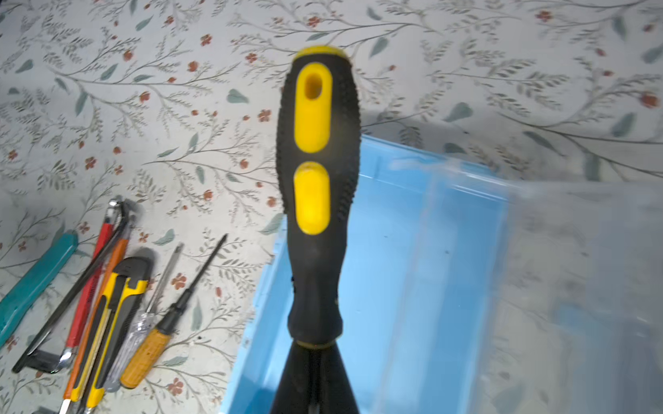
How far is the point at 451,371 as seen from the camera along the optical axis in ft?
0.81

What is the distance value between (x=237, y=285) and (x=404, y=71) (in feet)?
0.95

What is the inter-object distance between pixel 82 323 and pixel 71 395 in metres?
0.06

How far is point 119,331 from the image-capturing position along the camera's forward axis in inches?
10.68

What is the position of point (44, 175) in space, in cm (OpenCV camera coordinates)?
(-37.9, -3.9, 33.1)

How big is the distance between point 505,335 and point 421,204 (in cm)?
12.9

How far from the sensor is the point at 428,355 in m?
0.25

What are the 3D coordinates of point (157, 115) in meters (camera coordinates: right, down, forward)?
(-0.225, -0.111, 0.332)

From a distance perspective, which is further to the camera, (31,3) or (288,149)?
(31,3)

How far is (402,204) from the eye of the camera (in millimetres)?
280

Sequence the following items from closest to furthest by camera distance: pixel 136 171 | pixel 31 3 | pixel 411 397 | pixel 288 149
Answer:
pixel 288 149, pixel 411 397, pixel 136 171, pixel 31 3

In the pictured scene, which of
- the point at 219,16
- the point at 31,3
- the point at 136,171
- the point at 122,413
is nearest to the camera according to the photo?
the point at 122,413

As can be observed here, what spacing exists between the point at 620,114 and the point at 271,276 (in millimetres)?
362

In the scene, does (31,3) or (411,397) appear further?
(31,3)

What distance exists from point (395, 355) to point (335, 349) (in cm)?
19.7

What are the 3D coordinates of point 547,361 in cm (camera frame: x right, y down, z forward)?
(18.3, 12.2, 24.4)

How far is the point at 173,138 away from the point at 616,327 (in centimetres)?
47.7

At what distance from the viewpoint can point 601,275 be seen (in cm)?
25.3

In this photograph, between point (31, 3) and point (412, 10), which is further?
point (31, 3)

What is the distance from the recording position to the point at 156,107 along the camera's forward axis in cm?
33.4

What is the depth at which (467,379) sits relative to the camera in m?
0.25

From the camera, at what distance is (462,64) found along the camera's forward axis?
305 mm

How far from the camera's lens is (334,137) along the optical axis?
0.07 metres
